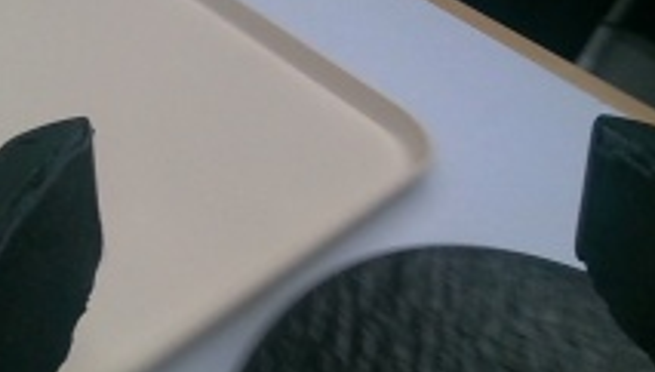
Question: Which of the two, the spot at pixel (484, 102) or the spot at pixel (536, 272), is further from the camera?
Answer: The spot at pixel (484, 102)

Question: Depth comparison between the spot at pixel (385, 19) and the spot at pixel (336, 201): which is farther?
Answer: The spot at pixel (385, 19)

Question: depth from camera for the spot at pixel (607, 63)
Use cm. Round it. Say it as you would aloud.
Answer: One hundred seventy-four centimetres

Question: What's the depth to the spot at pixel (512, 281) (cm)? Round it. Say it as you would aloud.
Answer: Twenty-five centimetres

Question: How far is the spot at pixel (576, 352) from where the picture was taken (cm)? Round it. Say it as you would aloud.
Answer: Twenty-four centimetres

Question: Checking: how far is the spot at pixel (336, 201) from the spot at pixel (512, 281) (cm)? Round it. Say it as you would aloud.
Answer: Seven centimetres

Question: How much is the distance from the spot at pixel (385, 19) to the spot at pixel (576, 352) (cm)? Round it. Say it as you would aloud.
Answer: Twenty-six centimetres

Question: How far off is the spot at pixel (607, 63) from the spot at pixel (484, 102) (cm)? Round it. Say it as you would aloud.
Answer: One hundred fifty-two centimetres

